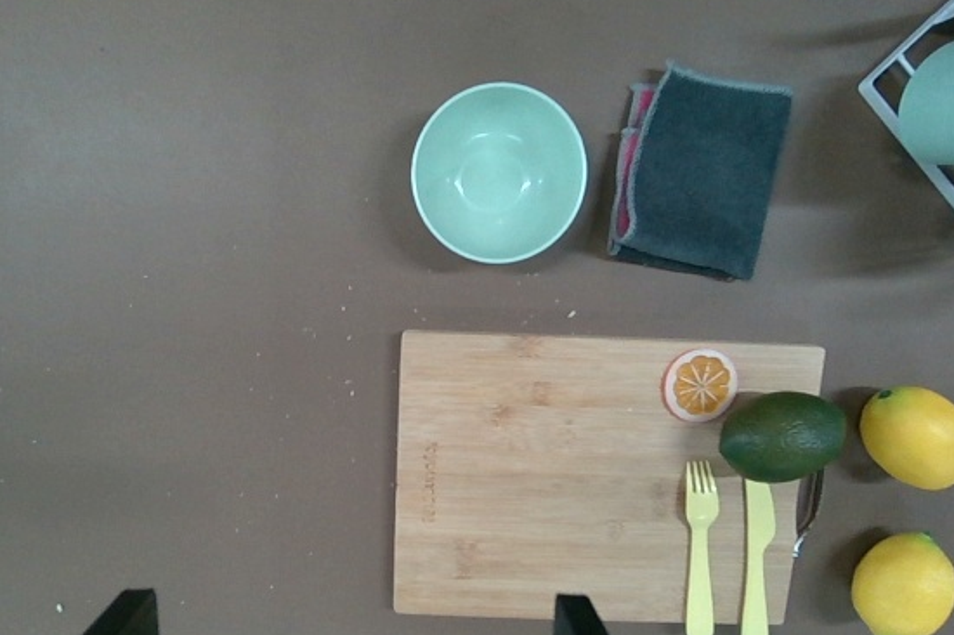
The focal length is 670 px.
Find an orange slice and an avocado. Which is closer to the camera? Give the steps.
Orange slice: at (701, 379), depth ≈ 51.5 cm
Avocado: at (781, 436), depth ≈ 46.8 cm
Depths: 46.8 < 51.5
Closer: avocado
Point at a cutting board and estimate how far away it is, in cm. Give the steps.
Position in the image: (543, 450)
Opposite edges: (603, 618), (613, 339)
Span in pixels = √((613 - 603)² + (618 - 339)²) = 279 px
Real span ≈ 23.6 cm
Depth = focal length × real span / span in pixels = 670 × 23.6 / 279 = 56.7 cm
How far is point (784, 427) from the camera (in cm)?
46.8
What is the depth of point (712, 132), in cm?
48.5
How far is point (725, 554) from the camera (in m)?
0.545
